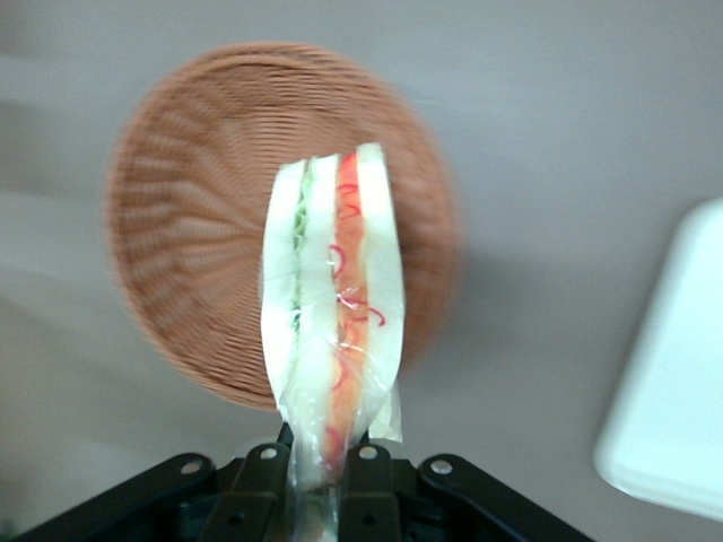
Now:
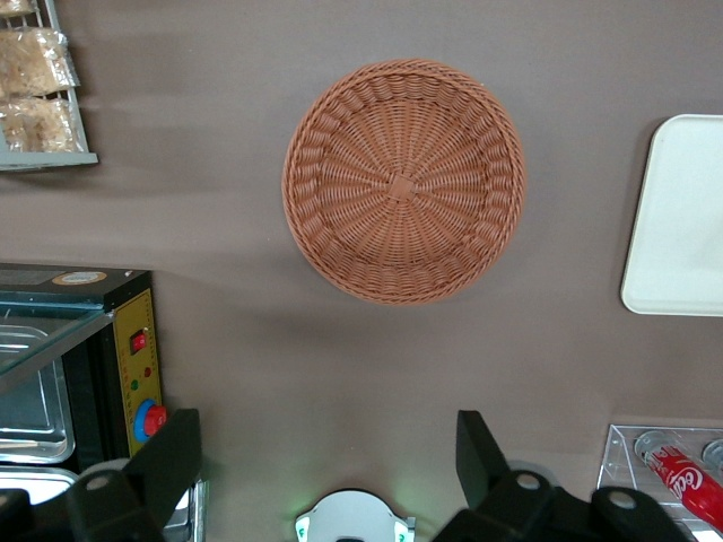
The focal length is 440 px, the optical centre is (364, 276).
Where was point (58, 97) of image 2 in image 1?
out of view
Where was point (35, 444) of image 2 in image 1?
out of view
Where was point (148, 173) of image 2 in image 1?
out of view
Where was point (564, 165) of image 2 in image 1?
[530, 243]
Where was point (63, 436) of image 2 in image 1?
out of view
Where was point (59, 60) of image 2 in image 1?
out of view
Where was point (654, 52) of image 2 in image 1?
[702, 88]
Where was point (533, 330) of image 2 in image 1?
hidden
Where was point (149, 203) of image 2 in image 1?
out of view
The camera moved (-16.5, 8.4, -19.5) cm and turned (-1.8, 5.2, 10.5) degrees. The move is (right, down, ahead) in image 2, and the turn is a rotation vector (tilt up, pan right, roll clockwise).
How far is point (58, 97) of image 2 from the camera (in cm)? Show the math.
Same point in image 1: out of view, so can't triangulate
Depth ≈ 52.8 cm
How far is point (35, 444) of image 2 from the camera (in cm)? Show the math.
Same point in image 1: out of view, so can't triangulate
Depth ≈ 58.1 cm
